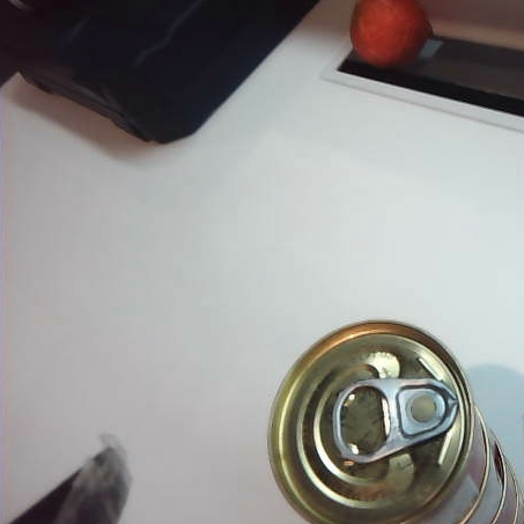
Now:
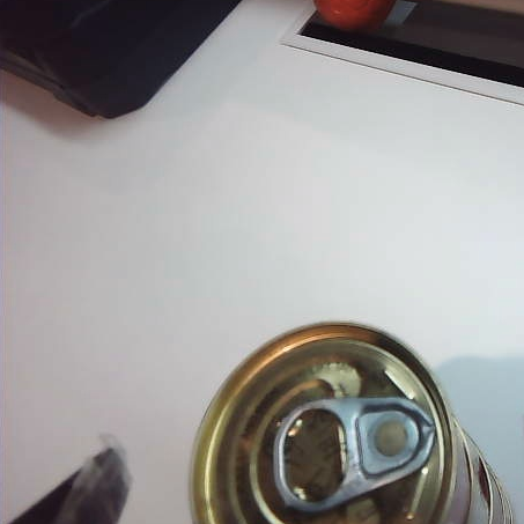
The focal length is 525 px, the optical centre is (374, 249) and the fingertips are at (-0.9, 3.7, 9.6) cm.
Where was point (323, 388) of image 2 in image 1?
[370, 371]
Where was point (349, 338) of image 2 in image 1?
[391, 333]
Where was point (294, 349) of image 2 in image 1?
[348, 341]
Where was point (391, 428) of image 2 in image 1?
[424, 401]
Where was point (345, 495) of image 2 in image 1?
[388, 450]
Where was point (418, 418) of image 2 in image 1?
[444, 393]
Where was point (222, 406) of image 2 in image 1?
[293, 381]
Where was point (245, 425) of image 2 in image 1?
[310, 397]
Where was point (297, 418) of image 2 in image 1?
[350, 393]
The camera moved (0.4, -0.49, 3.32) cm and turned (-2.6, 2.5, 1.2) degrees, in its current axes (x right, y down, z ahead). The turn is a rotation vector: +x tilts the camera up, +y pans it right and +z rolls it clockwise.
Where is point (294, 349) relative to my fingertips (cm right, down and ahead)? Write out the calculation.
Same point in image 1: (348, 341)
Lens distortion: small
Without the rotation = (348, 341) rotated by (2.6, -2.5, -1.2) degrees = (327, 318)
Disparity in x = 327 - 294 = 33 px
Pixels from centre = 327 - 374 = -47 px
Depth = (focal length × move right - pixels from centre × move ahead) / disparity = (525 × 0.4 - (-47) × 3.32) / 33 = (210 - (-156.04)) / 33 = 366.04 / 33 = 11.1 cm
Right of the camera = (x - centre x) × depth / focal length = (294 - 374) × 11.1 / 525 = -1.7 cm
Down from the camera = (y - centre y) × depth / focal length = (349 - 249) × 11.1 / 525 = 2.1 cm
From the fingertips = (right, down, depth) - fingertips = (-1.7, 2.1, 11.1) - (-0.9, 3.7, 9.6) = (-0.8, -1.6, 1.5) cm
Between the fingers? no
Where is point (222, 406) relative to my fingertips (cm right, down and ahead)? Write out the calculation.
Same point in image 1: (293, 381)
Lens distortion: small
Without the rotation = (293, 381) rotated by (2.6, -2.5, -1.2) degrees = (273, 359)
Disparity in x = 273 - 222 = 51 px
Pixels from centre = 273 - 374 = -101 px
Depth = (focal length × move right - pixels from centre × move ahead) / disparity = (525 × 0.4 - (-101) × 3.32) / 51 = (210 - (-335.32)) / 51 = 545.32 / 51 = 10.7 cm
Right of the camera = (x - centre x) × depth / focal length = (222 - 374) × 10.7 / 525 = -3.1 cm
Down from the camera = (y - centre y) × depth / focal length = (406 - 249) × 10.7 / 525 = 3.2 cm
From the fingertips = (right, down, depth) - fingertips = (-3.1, 3.2, 10.7) - (-0.9, 3.7, 9.6) = (-2.2, -0.5, 1.1) cm
Between the fingers? maybe
